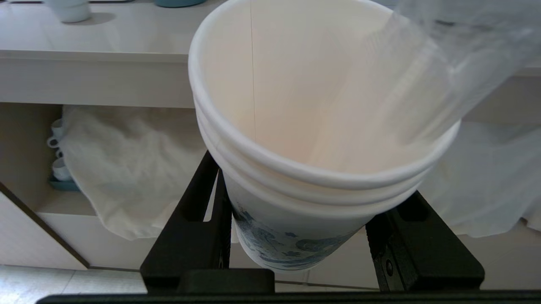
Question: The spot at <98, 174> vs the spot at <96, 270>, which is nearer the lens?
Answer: The spot at <98, 174>.

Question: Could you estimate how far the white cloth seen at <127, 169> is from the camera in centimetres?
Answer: 75.5cm.

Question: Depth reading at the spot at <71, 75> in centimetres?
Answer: 46.0cm.

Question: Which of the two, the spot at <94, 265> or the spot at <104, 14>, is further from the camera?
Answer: The spot at <94, 265>.

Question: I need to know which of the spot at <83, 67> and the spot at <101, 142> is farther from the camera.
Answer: The spot at <101, 142>.

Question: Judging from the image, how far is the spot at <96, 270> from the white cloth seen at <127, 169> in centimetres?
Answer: 57.6cm.

